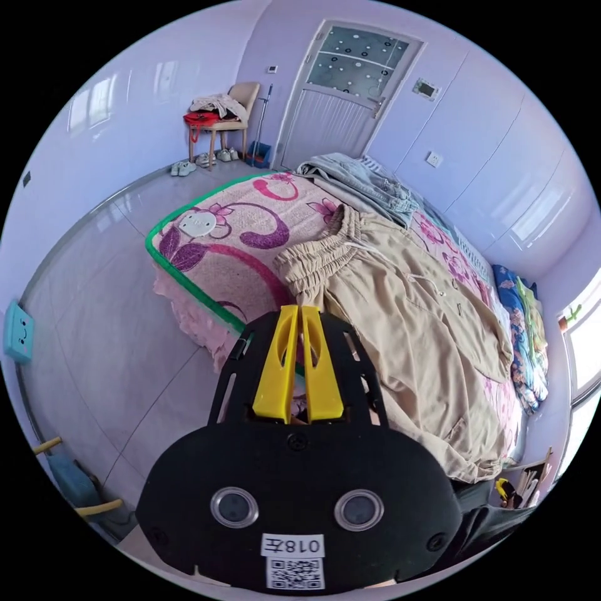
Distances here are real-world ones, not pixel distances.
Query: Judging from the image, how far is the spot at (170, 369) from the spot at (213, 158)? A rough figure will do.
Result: My estimate is 2469mm.
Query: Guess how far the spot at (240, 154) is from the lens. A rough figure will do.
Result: Roughly 1827mm from the viewpoint.
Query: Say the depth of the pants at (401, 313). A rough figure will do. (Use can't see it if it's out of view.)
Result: I'd say 370mm.
